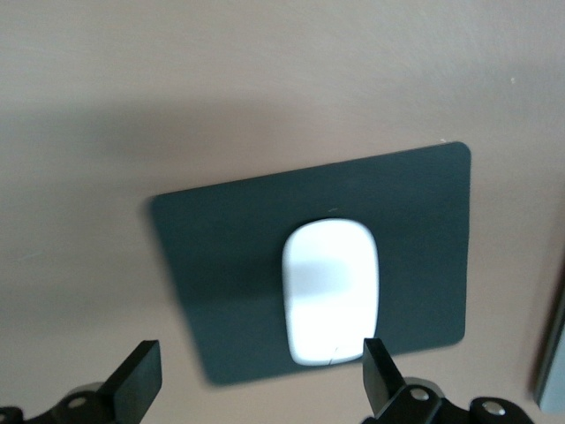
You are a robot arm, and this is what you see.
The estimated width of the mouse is 0.06 m.
